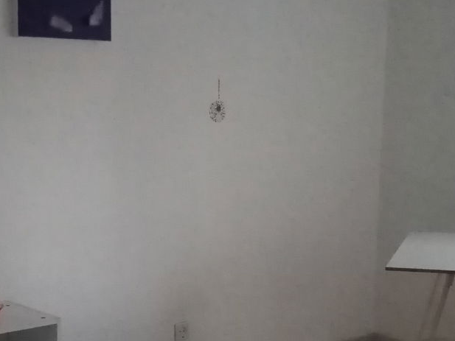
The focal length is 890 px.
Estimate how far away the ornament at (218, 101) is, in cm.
373.6
